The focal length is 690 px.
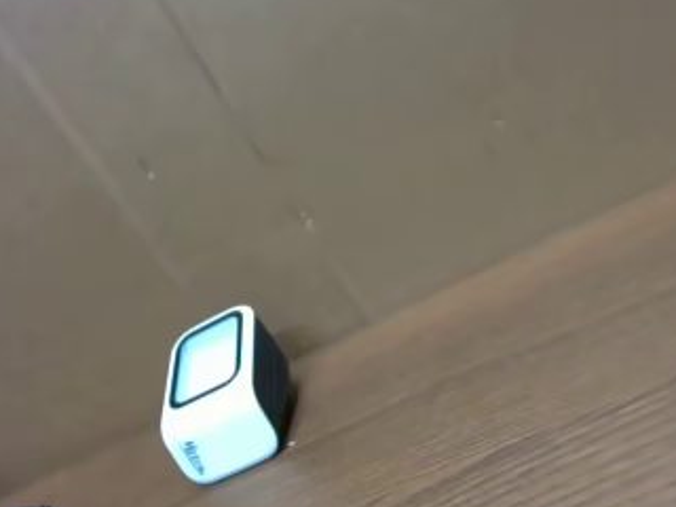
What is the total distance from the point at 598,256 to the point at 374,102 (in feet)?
0.73

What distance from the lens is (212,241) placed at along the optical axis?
0.66 metres

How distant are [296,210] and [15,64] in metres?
0.27

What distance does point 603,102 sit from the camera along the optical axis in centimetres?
55.4

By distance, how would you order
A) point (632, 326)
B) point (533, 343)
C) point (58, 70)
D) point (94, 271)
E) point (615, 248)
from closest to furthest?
point (632, 326) < point (533, 343) < point (615, 248) < point (58, 70) < point (94, 271)

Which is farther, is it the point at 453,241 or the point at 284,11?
the point at 453,241

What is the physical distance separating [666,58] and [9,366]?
70.7cm

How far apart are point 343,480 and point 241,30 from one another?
1.196 ft

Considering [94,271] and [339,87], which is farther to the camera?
[94,271]

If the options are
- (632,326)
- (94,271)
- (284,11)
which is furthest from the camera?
(94,271)

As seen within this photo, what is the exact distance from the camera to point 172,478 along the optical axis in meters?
0.60

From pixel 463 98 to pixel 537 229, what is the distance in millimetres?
133

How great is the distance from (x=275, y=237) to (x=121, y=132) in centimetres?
16.3

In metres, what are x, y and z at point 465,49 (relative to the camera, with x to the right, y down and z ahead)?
(0.104, -0.164, 0.556)

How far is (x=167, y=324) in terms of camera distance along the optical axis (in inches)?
27.55

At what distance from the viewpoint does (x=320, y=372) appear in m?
0.63

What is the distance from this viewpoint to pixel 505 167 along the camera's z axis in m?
0.59

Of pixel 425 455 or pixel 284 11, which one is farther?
pixel 284 11

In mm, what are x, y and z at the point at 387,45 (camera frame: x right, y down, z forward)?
(41, -168, 564)

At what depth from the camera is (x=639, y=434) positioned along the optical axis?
0.34 meters

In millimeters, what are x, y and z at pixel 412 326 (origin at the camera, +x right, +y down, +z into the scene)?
(67, 65, 603)

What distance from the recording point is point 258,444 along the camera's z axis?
0.53m

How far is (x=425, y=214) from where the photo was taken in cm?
61.4
